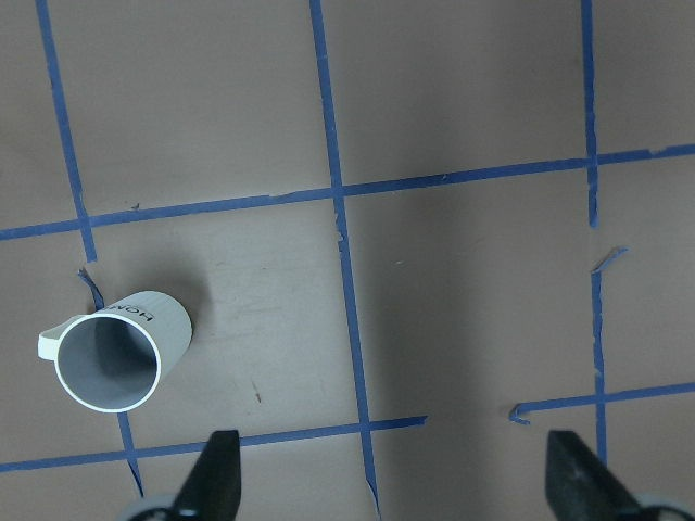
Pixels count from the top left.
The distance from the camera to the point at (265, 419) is 50.3 centimetres.
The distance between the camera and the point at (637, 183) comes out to 47.1 centimetres.
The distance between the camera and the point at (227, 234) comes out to 47.3 centimetres.
